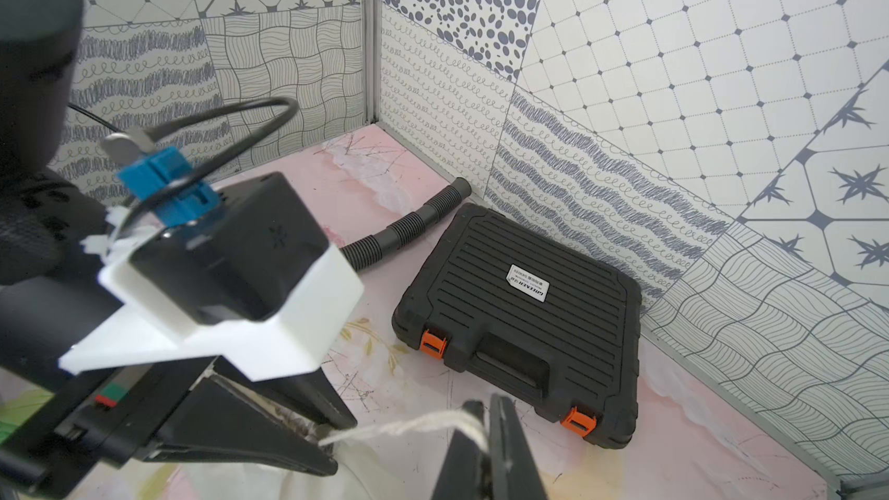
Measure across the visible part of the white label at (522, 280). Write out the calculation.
Actual size ~ 7.1 cm
Opposite edges: (508, 272), (546, 293)
Apparent size = sqrt((546 - 508)**2 + (293 - 272)**2) = 43 px
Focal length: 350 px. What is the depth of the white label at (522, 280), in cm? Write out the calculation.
Distance from the camera = focal length * actual size / apparent size = 350 * 7.1 / 43 = 57.8 cm
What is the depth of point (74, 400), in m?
0.108
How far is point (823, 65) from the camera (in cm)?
39.5
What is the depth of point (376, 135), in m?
0.887
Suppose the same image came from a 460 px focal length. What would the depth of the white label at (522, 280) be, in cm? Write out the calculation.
Distance from the camera = focal length * actual size / apparent size = 460 * 7.1 / 43 = 76.0 cm
